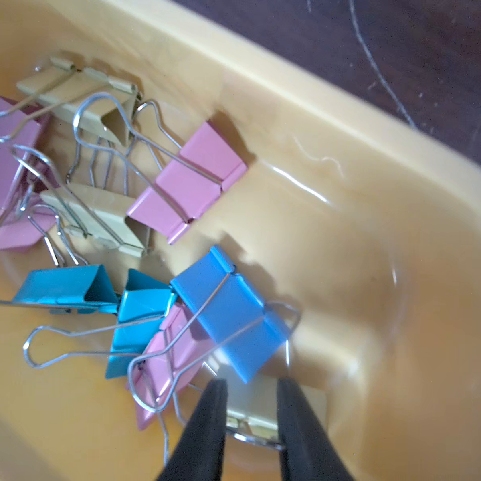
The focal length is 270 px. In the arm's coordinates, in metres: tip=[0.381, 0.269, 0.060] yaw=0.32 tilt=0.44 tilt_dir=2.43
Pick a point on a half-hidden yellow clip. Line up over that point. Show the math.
Half-hidden yellow clip: at (253, 406)
Where the gripper would land: (255, 362)
Offset right in the image ~ 0.000 m
Offset up in the image ~ -0.017 m
Image right, in the arm's axes = (cos(yaw), sin(yaw)) = (cos(0.32), sin(0.32)) = (0.949, 0.315)
Image up, in the arm's axes = (-sin(yaw), cos(yaw)) = (-0.315, 0.949)
Move = offset right * image right + offset up * image up = 0.000 * (0.949, 0.315) + (-0.017) * (-0.315, 0.949) = (0.005, -0.016) m
Target = tip + move = (0.381, 0.269) + (0.005, -0.016) = (0.386, 0.253) m
Distance to move = sqrt(0.005**2 + (-0.016)**2) = 0.017 m
Already lined up (within 0.02 m)? 0.017 < 0.02, so yes
